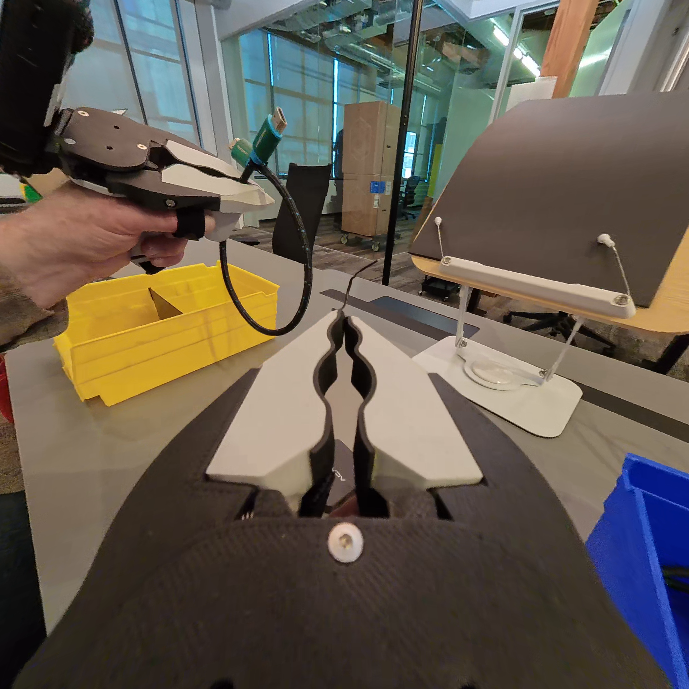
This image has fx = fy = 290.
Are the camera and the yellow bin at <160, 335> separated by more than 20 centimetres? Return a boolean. true
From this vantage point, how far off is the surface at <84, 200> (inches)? 8.4
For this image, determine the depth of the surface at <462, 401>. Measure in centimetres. 8.4
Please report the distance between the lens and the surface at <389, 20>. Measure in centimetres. 386.7
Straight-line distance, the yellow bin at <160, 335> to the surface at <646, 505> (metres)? 0.519
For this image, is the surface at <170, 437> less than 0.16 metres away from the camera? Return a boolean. false
